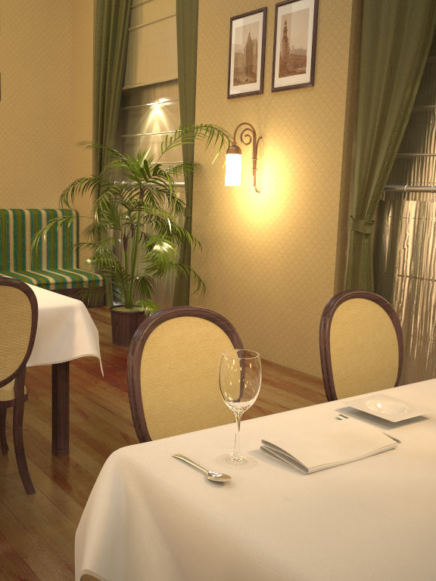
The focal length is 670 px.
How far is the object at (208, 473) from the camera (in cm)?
133.8
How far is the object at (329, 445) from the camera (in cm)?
145.2
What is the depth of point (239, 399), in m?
1.320
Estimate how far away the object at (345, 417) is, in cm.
158.1
